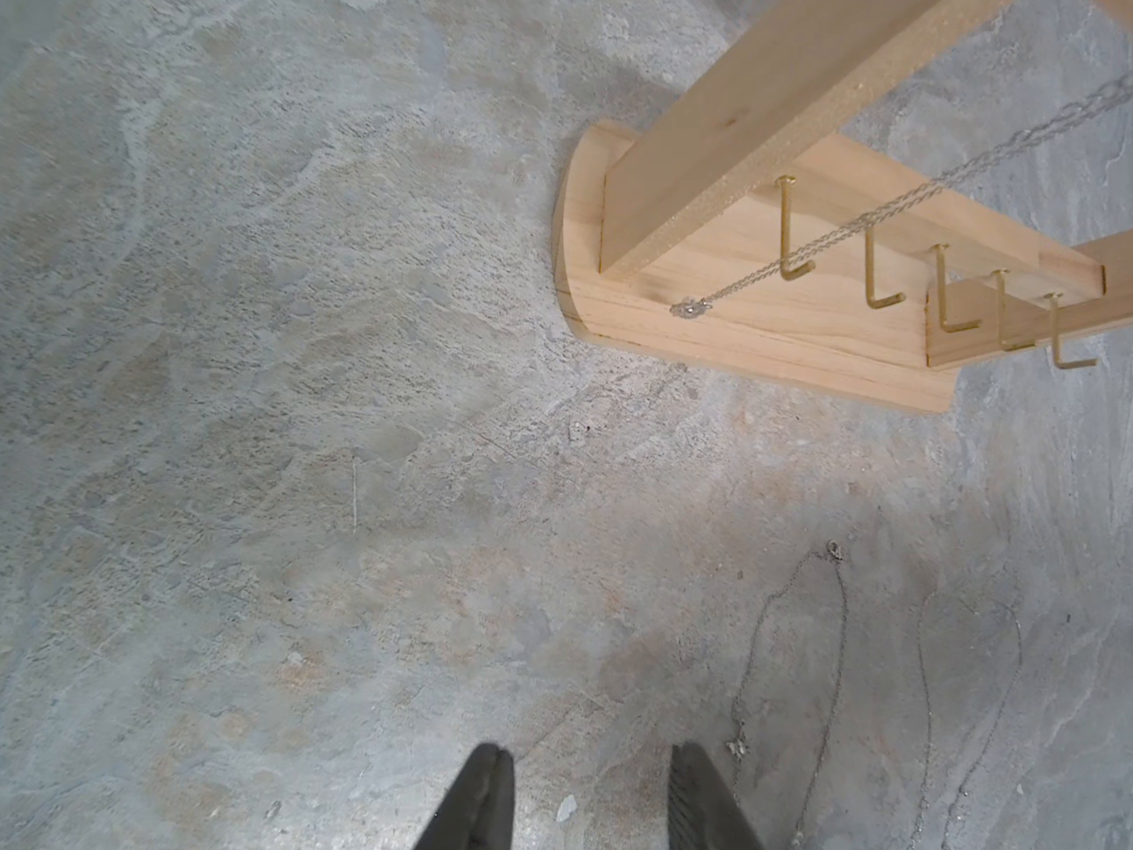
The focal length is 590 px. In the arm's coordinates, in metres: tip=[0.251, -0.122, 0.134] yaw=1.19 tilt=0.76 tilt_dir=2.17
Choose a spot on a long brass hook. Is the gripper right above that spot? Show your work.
Long brass hook: pixel (998, 274)
Where the gripper would land: (426, 635)
Gap right in the image ≈ 0.203 m
Gap up in the image ≈ 0.128 m
Image right, in the arm's axes = (cos(yaw), sin(yaw)) = (cos(1.19), sin(1.19)) = (0.372, 0.928)
Image up, in the arm's axes = (-sin(yaw), cos(yaw)) = (-0.928, 0.372)
Move = gap right * image right + gap up * image up = 0.203 * (0.372, 0.928) + 0.128 * (-0.928, 0.372) = (-0.043, 0.236) m
Goal = tip + move = (0.251, -0.122) + (-0.043, 0.236) = (0.208, 0.114) m
Distance to move = sqrt((-0.043)^2 + 0.236^2) = 0.240 m
Lined up (within 0.02 m)? 0.240 >= 0.02, so no
